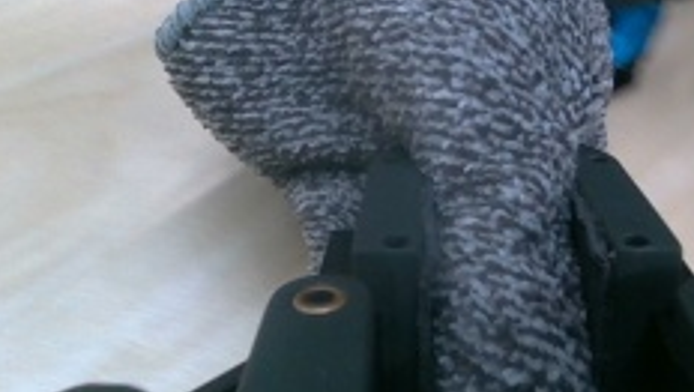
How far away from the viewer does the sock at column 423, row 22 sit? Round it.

Approx. 0.08 m

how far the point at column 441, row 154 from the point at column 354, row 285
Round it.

Approx. 0.02 m

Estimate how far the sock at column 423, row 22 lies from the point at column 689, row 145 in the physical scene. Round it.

Approx. 0.15 m

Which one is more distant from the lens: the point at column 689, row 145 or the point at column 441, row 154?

The point at column 689, row 145

